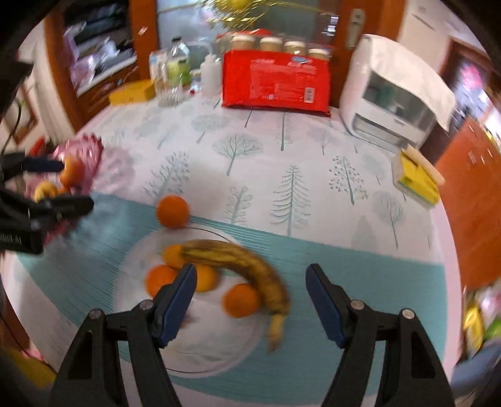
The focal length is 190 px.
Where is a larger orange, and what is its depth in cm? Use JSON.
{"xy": [173, 210], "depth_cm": 23.2}
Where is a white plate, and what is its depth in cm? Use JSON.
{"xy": [200, 347], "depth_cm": 17.7}
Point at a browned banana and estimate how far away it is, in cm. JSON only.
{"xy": [241, 261], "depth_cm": 20.5}
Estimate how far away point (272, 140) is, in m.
0.38
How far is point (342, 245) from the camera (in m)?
0.26
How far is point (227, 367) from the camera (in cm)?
16.7
